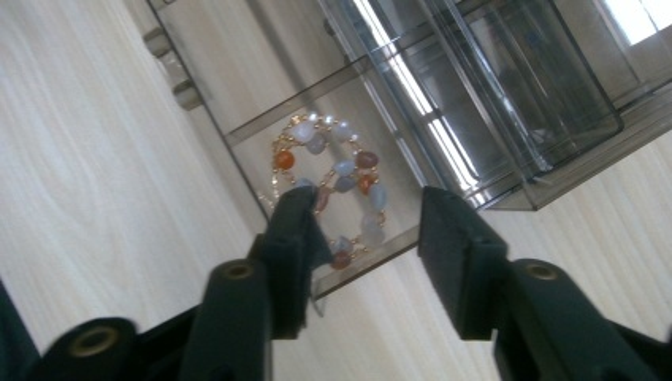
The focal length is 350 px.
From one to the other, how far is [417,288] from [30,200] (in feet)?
0.823

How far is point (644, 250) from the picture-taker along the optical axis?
22.8cm

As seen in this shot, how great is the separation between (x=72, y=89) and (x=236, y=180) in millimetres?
120

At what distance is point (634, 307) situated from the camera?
22.6 centimetres

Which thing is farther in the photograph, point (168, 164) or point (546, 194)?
point (168, 164)

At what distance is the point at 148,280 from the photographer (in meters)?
0.216

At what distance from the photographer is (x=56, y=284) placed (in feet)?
0.703

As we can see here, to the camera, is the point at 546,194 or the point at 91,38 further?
the point at 91,38

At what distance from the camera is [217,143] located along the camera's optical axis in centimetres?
22.0

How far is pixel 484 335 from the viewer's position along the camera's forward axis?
0.250 ft

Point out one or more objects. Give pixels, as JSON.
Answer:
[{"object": "beaded bracelet", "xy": [344, 169]}]

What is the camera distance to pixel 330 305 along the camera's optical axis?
8.63 inches

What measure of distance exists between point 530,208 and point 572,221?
136 mm

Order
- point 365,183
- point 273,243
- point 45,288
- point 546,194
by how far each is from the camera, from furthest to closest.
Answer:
point 45,288 → point 365,183 → point 546,194 → point 273,243

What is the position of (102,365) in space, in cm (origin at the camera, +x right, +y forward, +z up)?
(-3.4, 5.0, -2.6)

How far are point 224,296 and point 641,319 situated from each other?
0.284 meters

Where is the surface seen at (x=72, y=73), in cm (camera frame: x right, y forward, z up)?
(-16.8, 21.8, 7.4)

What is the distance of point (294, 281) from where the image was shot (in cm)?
7.5
